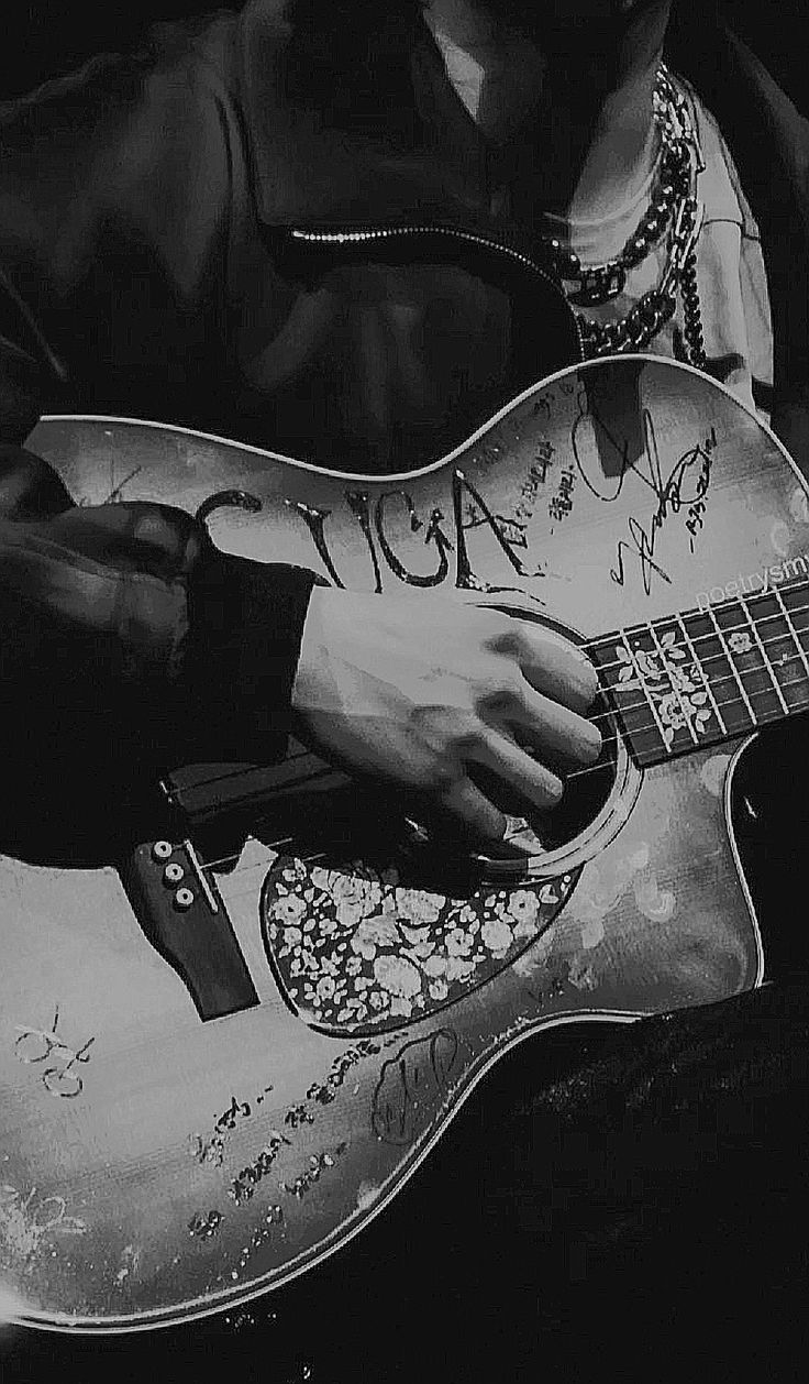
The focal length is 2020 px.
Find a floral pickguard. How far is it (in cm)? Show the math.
Pixel: (391, 942)
Edge pixels: (267, 949), (552, 919)
Size in pixels = sqrt((552 - 267)^2 + (949 - 919)^2) = 287 px
True size: about 16.1 cm
Depth = focal length * true size / size in pixels = 2020 * 16.1 / 287 = 113.3 cm
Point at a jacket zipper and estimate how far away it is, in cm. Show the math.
Pixel: (439, 232)
Edge pixels: (292, 230), (561, 285)
Size in pixels = sqrt((561 - 292)^2 + (285 - 230)^2) = 275 px
True size: about 15.7 cm
Depth = focal length * true size / size in pixels = 2020 * 15.7 / 275 = 115.3 cm
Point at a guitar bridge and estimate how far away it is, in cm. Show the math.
Pixel: (188, 924)
Edge pixels: (144, 843), (236, 1012)
Size in pixels = sqrt((236 - 144)^2 + (1012 - 843)^2) = 192 px
True size: about 10.5 cm
Depth = focal length * true size / size in pixels = 2020 * 10.5 / 192 = 110.5 cm
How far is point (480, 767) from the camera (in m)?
1.158
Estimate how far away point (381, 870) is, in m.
1.138
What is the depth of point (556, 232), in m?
1.216
